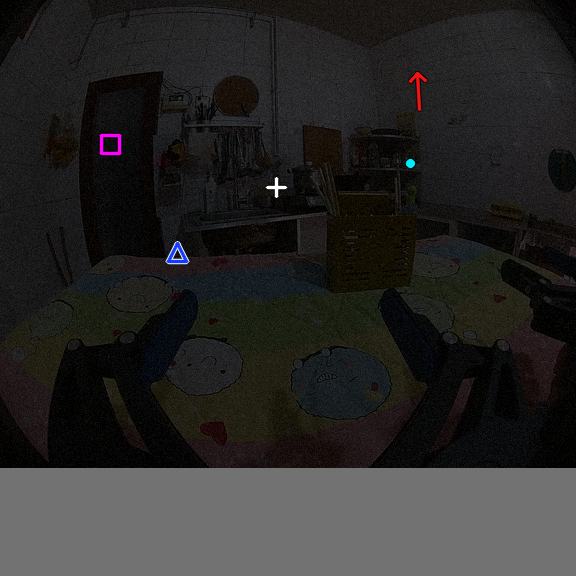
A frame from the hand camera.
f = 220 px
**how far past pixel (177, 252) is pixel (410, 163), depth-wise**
1.3 feet

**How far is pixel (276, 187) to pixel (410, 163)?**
4.4 feet

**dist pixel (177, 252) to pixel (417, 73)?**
9.3 feet

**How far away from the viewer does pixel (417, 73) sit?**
5.3 feet

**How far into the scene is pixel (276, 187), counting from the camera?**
5.8 feet

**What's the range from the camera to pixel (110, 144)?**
3.7 feet

